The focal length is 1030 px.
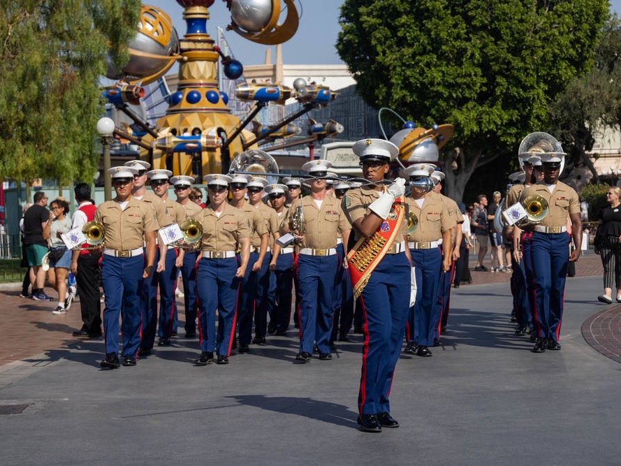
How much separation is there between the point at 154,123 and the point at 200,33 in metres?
37.8

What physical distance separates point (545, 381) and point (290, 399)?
2.21m

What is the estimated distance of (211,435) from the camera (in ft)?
21.8

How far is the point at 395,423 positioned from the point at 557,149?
19.9ft

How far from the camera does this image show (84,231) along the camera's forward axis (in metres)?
10.1

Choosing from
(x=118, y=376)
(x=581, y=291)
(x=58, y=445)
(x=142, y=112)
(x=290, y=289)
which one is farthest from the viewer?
(x=142, y=112)

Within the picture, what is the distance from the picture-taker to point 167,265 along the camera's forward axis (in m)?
12.0

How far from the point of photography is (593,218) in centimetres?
4143

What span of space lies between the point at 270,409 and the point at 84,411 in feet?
4.55

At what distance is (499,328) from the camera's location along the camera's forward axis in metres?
12.8

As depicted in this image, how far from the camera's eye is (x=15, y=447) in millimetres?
6390

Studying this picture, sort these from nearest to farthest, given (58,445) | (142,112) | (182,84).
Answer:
(58,445) < (182,84) < (142,112)

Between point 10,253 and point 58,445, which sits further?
point 10,253

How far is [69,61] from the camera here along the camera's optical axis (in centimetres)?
2230

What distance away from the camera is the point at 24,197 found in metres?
28.3

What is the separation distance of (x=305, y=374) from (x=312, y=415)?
205 centimetres

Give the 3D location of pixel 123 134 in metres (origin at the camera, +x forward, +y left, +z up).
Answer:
(26.99, 4.89, 2.57)

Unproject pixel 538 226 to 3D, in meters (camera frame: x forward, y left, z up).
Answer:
(10.67, -2.36, 0.07)

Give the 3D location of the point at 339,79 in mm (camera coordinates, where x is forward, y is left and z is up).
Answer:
(78930, -2245, 11706)

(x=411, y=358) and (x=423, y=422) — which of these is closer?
(x=423, y=422)

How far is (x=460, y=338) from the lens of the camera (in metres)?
11.8

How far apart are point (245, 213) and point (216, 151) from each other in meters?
17.1

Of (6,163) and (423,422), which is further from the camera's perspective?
(6,163)
